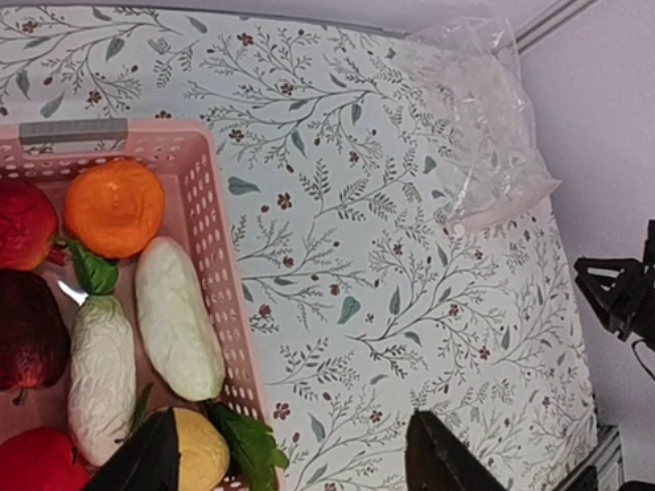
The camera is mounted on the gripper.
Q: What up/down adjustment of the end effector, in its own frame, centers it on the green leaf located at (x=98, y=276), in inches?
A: Down: 3.7 in
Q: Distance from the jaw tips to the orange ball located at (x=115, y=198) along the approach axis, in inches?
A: 8.8 in
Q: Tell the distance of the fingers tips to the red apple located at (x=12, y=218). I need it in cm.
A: 25.7 cm
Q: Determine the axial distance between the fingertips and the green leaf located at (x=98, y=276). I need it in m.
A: 0.195 m
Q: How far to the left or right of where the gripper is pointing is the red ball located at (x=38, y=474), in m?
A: Left: 0.159 m
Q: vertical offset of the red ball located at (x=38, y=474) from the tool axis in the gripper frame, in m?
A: Down: 0.159 m
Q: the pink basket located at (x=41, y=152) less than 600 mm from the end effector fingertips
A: Yes
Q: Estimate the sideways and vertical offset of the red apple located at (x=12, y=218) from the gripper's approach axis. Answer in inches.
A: Left: 7.4 in, then down: 1.3 in
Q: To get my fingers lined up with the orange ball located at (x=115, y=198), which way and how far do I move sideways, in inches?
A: Left: 5.2 in
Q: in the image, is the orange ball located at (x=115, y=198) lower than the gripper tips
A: No
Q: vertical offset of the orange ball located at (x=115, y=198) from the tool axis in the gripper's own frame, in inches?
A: Down: 1.7 in
